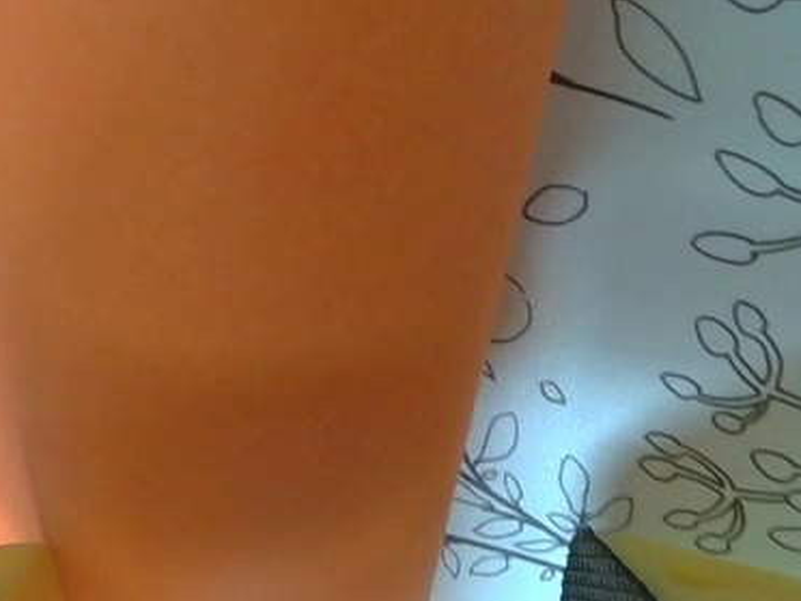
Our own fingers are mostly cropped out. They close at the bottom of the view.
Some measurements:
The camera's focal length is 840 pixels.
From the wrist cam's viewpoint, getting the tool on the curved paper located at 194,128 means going up.
